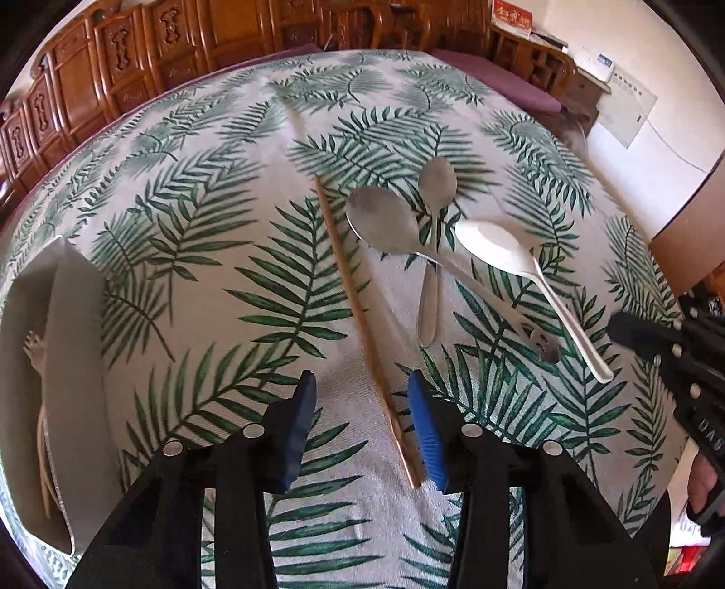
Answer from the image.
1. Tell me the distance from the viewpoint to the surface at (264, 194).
It's about 18.2 centimeters away.
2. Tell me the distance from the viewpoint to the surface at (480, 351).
It's about 14.1 centimeters away.
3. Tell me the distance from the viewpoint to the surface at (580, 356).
It's about 14.1 centimeters away.
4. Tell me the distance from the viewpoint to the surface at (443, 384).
It's about 13.3 centimeters away.
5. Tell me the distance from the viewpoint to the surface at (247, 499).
It's about 5.0 centimeters away.
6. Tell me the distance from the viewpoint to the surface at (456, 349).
It's about 14.1 centimeters away.
